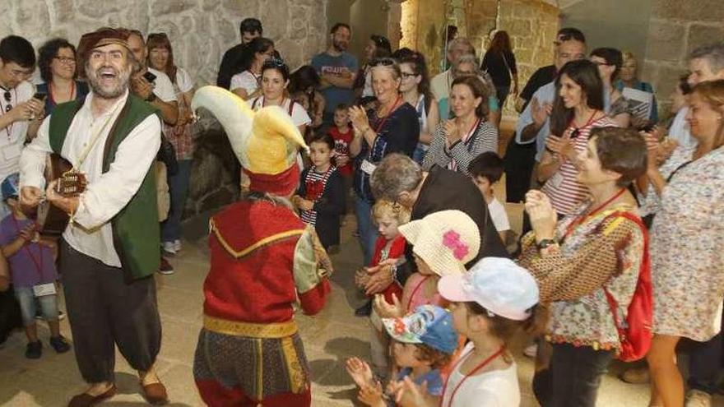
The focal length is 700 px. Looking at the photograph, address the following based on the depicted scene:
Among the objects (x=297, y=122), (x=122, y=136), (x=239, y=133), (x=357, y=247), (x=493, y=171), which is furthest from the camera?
(x=357, y=247)

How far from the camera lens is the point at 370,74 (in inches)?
192

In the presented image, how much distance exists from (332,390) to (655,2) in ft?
16.2

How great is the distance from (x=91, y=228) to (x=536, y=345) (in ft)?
8.56

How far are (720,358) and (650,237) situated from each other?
91 centimetres

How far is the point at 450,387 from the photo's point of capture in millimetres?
2270

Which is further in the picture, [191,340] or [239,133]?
[191,340]

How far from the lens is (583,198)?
3.98m

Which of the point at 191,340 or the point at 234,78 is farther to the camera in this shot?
the point at 234,78

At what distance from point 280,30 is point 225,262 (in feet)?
18.4

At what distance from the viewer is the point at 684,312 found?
11.0ft

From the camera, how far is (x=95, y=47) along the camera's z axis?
10.3 ft

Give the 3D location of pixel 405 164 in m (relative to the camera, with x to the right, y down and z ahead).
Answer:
(0.20, -0.18, 3.18)

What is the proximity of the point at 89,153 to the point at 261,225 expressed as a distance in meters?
1.18

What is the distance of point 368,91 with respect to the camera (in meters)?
6.20

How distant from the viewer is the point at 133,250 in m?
3.24

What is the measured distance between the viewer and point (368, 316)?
4.78 metres

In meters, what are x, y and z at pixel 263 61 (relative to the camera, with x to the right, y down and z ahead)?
(-0.82, -1.19, 5.86)

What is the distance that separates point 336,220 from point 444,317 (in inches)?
117

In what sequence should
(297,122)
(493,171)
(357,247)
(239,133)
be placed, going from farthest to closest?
(357,247) → (297,122) → (493,171) → (239,133)

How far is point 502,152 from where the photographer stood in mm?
10359

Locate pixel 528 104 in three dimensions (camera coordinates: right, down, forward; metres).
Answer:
(1.29, -0.77, 5.43)
